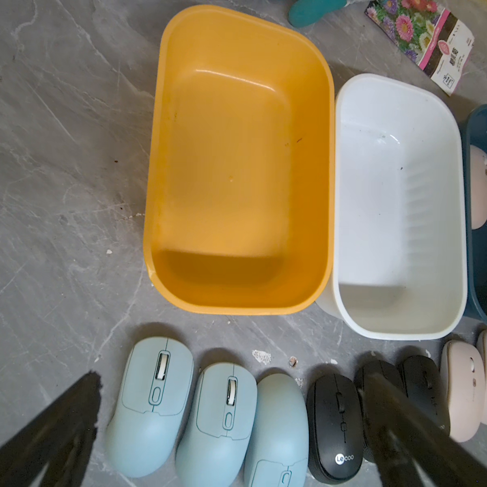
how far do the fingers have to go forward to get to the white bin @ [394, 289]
20.7 cm

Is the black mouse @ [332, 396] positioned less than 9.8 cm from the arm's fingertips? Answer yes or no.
no

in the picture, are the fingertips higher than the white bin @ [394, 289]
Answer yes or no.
no

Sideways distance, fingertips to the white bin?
20.4 cm to the right

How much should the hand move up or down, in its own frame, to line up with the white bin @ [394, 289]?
11.7 cm down

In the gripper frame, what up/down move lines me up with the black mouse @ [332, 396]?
17.2 cm down

